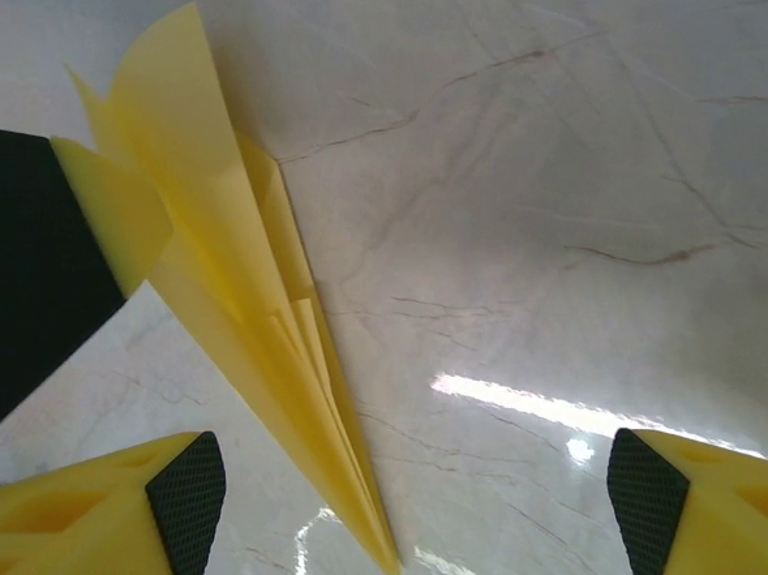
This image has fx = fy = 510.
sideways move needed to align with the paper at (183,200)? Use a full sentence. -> Centering the tool tip on the paper at (183,200) calls for a sideways translation of 8.4cm to the left.
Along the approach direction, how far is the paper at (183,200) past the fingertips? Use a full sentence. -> Along where the gripper points, the separation between its tips and the paper at (183,200) is 10.9cm.
